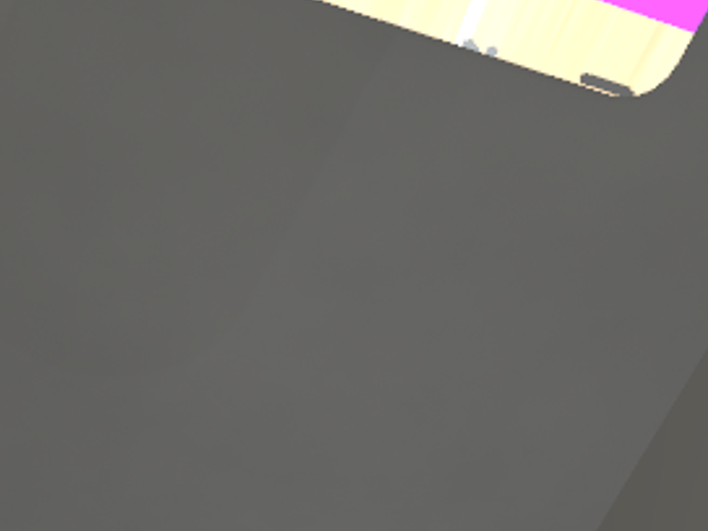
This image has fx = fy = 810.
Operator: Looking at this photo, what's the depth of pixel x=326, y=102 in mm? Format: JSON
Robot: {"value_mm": 240}
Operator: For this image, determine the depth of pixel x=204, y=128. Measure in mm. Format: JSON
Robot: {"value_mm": 240}
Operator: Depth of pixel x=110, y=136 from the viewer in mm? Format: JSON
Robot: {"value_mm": 239}
